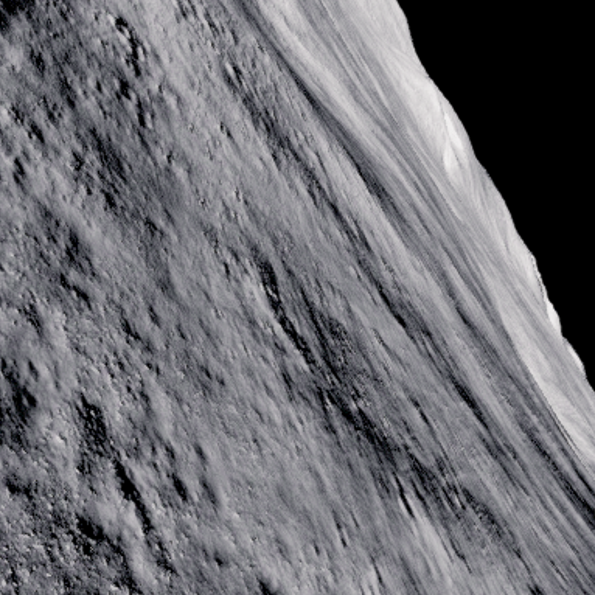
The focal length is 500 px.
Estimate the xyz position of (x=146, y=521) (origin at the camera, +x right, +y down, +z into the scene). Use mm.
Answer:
(-2577, 3758, 8607)

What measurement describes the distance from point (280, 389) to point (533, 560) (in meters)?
19.3

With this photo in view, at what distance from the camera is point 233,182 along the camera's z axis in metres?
20.1

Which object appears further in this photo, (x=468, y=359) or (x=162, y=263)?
(x=468, y=359)

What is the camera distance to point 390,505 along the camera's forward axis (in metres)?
16.4

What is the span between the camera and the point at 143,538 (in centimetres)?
839

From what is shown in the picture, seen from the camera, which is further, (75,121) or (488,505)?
(488,505)

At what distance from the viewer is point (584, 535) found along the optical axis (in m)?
41.2

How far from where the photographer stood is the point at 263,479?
11.8 metres

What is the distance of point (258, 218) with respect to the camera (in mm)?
20351

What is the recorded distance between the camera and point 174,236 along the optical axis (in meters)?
14.3

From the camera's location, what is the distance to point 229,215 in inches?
717

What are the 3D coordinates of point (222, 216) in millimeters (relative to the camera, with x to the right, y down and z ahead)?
(-2725, -2985, 17719)

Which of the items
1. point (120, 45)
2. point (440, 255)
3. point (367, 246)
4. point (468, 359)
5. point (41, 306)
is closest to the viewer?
point (41, 306)

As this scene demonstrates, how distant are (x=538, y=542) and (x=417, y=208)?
2214 inches

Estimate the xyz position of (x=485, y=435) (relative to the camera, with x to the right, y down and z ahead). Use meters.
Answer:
(11.94, 8.68, 33.17)

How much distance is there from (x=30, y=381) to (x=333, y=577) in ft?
26.9

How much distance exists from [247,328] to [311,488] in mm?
4769

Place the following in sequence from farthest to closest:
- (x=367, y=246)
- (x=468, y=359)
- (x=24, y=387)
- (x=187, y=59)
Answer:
(x=468, y=359) → (x=367, y=246) → (x=187, y=59) → (x=24, y=387)

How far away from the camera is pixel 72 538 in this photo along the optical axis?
741cm

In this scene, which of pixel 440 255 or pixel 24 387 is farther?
pixel 440 255

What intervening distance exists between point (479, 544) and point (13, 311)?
19.9 meters

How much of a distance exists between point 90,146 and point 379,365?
15.6 meters
